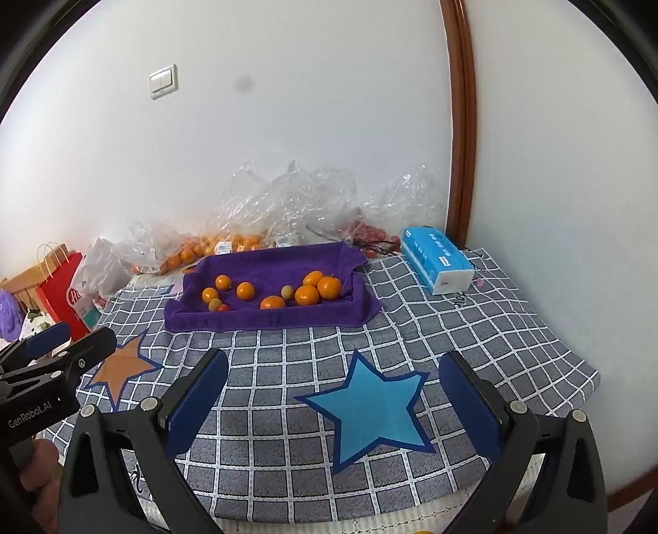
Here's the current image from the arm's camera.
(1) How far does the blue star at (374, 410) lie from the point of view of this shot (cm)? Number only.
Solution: 27.1
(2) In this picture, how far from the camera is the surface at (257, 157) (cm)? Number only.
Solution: 57.6
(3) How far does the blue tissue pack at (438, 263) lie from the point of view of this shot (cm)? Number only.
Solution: 41.7
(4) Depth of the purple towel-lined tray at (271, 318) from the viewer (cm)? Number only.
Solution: 39.0
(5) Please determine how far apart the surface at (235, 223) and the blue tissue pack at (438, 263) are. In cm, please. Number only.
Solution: 48.0
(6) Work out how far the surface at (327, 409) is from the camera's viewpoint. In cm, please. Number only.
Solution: 27.4
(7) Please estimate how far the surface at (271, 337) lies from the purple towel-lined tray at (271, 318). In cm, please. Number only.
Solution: 3.0
